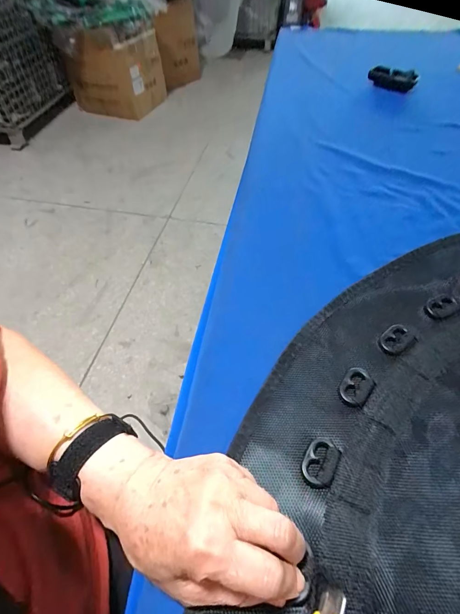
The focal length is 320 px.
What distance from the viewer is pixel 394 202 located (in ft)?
1.69

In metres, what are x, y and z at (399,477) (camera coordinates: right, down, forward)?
(0.144, 0.145, 0.275)

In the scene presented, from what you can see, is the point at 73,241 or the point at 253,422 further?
the point at 73,241

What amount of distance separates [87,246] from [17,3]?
142.5cm

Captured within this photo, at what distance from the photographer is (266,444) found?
0.955 ft

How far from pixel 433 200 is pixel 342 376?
0.37m

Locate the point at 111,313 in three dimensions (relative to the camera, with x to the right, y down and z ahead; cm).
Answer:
(-47.0, 2.7, 127.6)

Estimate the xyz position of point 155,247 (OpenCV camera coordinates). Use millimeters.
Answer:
(-354, -279, 1515)

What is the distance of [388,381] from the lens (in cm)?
32.1

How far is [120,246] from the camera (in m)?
1.51

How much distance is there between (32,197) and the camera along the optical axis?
1.78 metres

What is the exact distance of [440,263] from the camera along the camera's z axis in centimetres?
40.5

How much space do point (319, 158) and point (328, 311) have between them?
35.7 centimetres

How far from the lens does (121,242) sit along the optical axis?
1.52m

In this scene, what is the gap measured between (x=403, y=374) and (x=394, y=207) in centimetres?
30.2

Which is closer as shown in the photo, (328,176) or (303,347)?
(303,347)

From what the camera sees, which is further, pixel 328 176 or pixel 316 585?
pixel 328 176

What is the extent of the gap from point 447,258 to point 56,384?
47.1cm

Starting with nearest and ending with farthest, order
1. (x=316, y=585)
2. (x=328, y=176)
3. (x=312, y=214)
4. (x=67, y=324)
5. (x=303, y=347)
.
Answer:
(x=316, y=585), (x=303, y=347), (x=312, y=214), (x=328, y=176), (x=67, y=324)

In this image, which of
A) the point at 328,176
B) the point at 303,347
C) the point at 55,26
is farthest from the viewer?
the point at 55,26

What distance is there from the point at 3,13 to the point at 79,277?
1461 millimetres

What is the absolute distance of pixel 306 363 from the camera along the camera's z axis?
13.23 inches

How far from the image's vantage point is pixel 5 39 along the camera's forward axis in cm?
175.2
